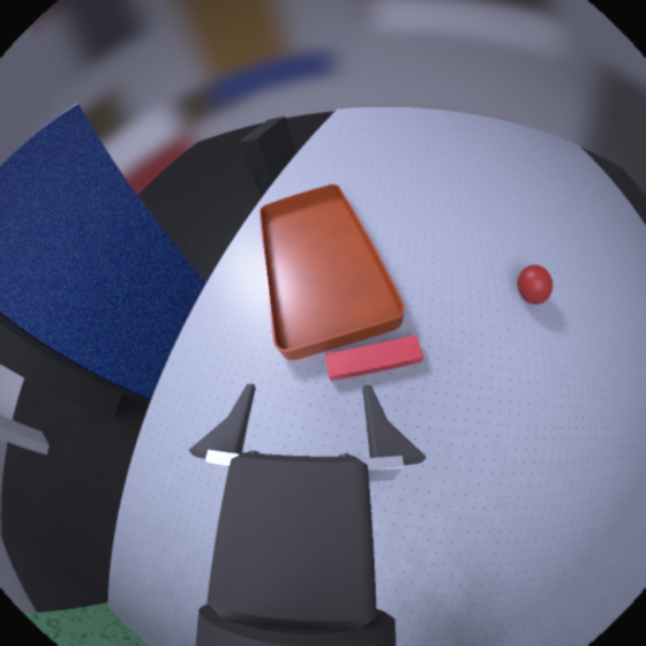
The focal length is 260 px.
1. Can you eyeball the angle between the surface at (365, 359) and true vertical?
90 deg.
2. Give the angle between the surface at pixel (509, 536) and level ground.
0 deg.
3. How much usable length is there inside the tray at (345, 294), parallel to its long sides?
33.0 cm.
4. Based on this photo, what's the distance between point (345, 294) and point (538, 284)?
27.0 cm.
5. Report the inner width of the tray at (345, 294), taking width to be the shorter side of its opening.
16.0 cm.
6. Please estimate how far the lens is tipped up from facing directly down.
32 deg.
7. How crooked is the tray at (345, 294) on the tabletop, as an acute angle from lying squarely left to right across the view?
77 deg.
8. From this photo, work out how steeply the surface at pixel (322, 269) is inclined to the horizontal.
0 deg.
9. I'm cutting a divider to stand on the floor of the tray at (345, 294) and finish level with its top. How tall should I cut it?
2.6 cm.
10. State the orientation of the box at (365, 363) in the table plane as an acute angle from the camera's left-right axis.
7 deg.
